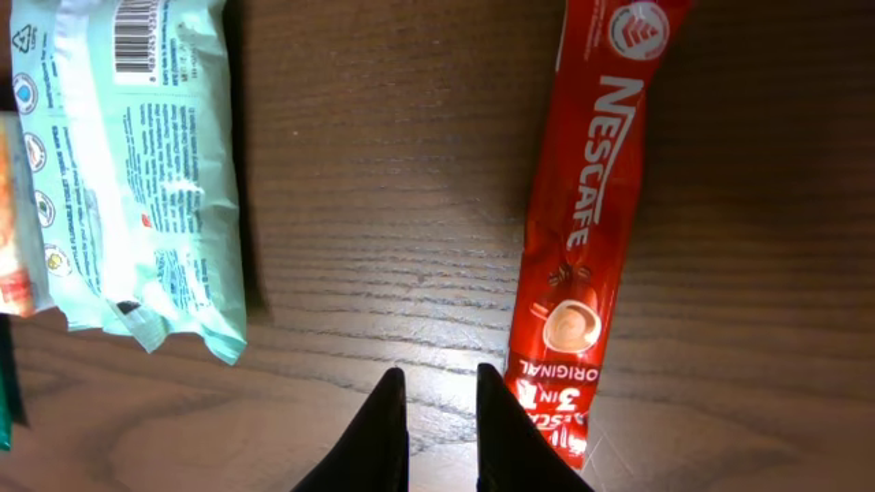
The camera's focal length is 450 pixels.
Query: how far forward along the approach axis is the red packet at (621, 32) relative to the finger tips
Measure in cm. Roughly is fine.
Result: approx. 5 cm
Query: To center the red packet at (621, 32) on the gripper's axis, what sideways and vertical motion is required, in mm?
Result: 45 mm to the right, then 73 mm up
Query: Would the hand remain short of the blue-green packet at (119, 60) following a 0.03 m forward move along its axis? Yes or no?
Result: yes
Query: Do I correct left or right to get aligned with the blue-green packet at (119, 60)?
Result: left
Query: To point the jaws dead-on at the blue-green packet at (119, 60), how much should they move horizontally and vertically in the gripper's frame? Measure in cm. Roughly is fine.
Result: 10 cm to the left, then 7 cm up
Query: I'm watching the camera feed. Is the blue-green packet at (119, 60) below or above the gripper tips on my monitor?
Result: above
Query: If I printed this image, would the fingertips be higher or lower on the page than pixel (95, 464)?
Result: higher
